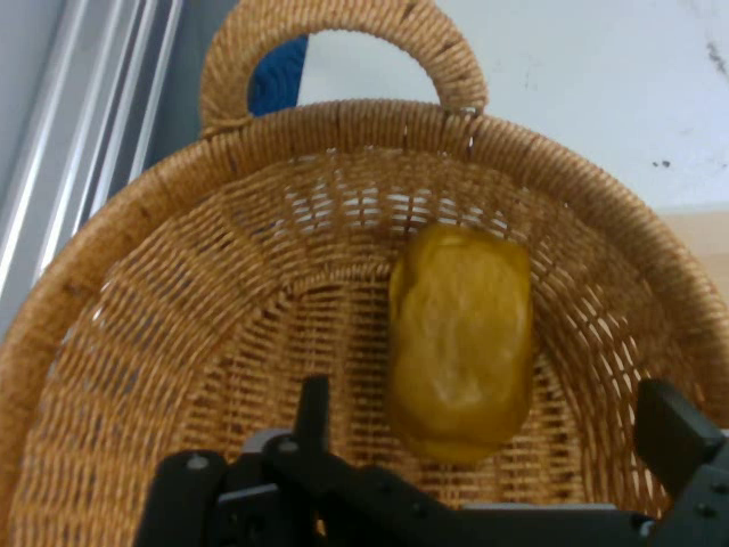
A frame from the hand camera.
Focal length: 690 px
How wide does the hand have to open to take the yellow potato at 461,335, in m? Around 0.052 m
Roughly how long would you say the yellow potato at 461,335 is, in m? Around 0.088 m
Estimate how far from the lens the yellow potato at 461,335 is. [m] Around 0.246 m
Range to the basket at 148,275, in m? Around 0.291 m
